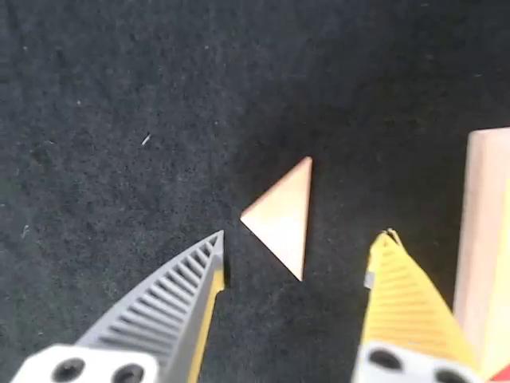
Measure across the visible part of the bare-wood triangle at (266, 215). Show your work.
Physical size ≈ 2.6 cm
Opposite edges: (241, 213), (307, 219)
Apparent size = √((307 − 241)² + (219 − 213)²) = 66 px
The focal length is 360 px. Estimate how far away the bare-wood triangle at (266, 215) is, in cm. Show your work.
Depth = focal length × physical size / apparent size = 360 × 2.6 / 66 = 14.2 cm
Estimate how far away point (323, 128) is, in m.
0.131
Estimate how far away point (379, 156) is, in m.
0.134
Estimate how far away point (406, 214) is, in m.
0.141
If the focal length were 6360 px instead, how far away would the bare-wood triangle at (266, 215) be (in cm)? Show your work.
Depth = focal length × physical size / apparent size = 6360 × 2.6 / 66 = 250.5 cm
